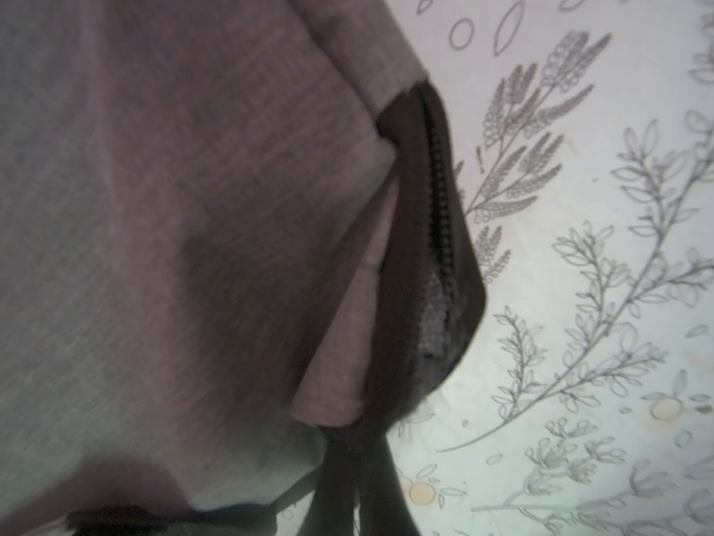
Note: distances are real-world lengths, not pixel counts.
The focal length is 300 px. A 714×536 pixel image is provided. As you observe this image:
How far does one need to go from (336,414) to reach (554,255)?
7.9 cm

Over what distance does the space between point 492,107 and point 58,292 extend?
0.13m

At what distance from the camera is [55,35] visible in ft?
0.22

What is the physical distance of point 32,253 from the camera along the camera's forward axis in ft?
0.26

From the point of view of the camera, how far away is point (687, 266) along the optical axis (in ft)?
0.29

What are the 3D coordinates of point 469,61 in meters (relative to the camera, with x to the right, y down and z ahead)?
(0.030, -0.052, 0.081)

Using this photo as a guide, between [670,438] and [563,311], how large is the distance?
0.06 metres

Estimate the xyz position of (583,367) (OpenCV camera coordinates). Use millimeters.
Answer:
(78, 32, 103)

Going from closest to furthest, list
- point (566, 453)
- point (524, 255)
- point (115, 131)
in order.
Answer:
point (115, 131), point (524, 255), point (566, 453)

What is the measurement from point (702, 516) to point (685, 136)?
12.9 centimetres

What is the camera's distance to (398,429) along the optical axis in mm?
122

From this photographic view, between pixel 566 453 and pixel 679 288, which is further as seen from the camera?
pixel 566 453

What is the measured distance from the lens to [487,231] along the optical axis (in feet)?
0.30

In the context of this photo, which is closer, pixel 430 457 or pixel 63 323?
pixel 63 323

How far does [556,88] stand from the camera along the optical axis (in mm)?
80

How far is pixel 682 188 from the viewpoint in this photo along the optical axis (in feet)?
0.27

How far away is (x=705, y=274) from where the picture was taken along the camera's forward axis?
3.43 inches
